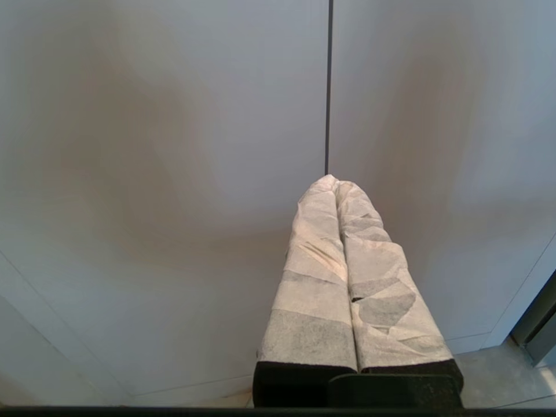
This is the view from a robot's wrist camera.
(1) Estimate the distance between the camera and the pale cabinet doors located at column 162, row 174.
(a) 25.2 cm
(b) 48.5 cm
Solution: b
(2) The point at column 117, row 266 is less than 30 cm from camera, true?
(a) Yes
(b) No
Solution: b
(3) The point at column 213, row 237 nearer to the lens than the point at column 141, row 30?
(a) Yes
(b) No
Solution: b
